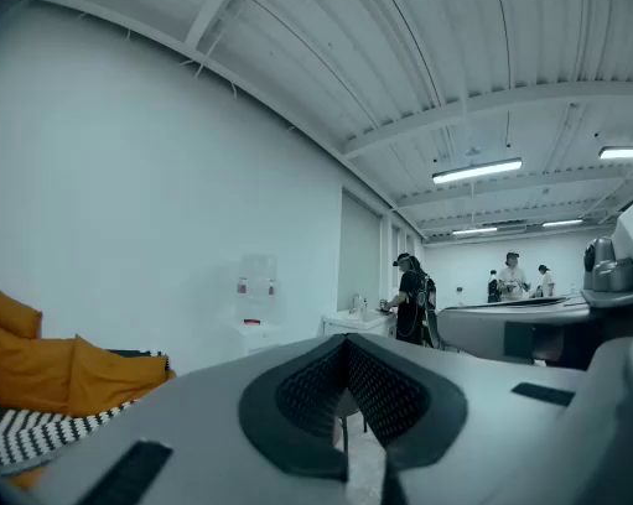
With the spot at 180,211 set to zero depth, the spot at 321,279 sits at ninety-three centimetres.
With the spot at 222,306 set to zero depth, the spot at 280,222 sits at forty-two centimetres.
With the spot at 296,368 set to zero depth, the spot at 344,248 sits at two hundred thirty-six centimetres.
